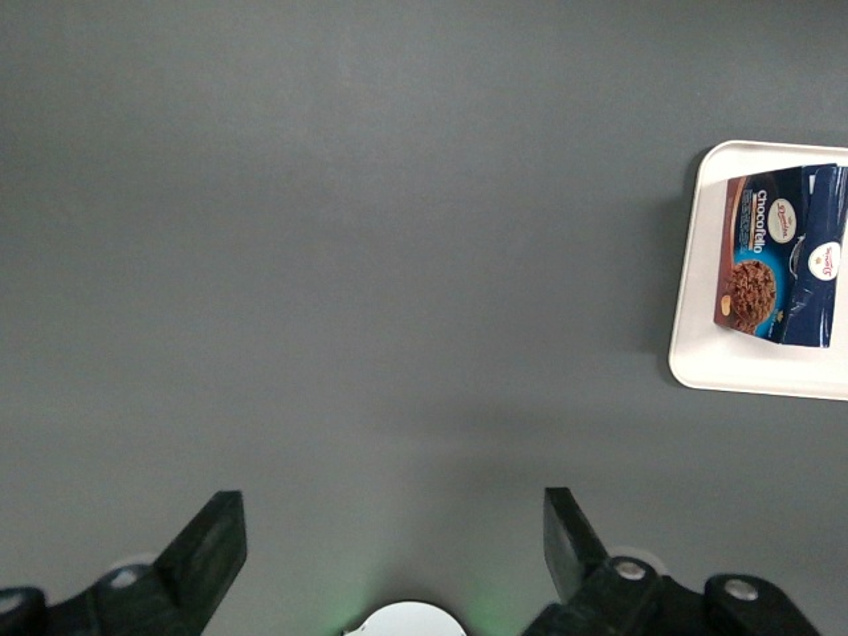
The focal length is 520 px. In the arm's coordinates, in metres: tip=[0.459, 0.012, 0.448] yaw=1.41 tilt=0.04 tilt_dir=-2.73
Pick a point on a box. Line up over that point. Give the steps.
Box: pixel (785, 255)
Spot straight below the gripper: (422, 321)
Offset right in the image ≈ 0.318 m
Offset up in the image ≈ 0.072 m
Image right, in the arm's axes = (cos(yaw), sin(yaw)) = (cos(1.41), sin(1.41)) = (0.160, 0.987)
Image up, in the arm's axes = (-sin(yaw), cos(yaw)) = (-0.987, 0.160)
Move = offset right × image right + offset up × image up = 0.318 × (0.160, 0.987) + 0.072 × (-0.987, 0.160) = (-0.020, 0.325) m
Goal = tip + move = (0.459, 0.012) + (-0.020, 0.325) = (0.439, 0.337) m
Distance to move = √((-0.020)² + 0.325²) = 0.326 m
Lined up before the move (within 0.02 m)? 0.326 ≥ 0.02, so no
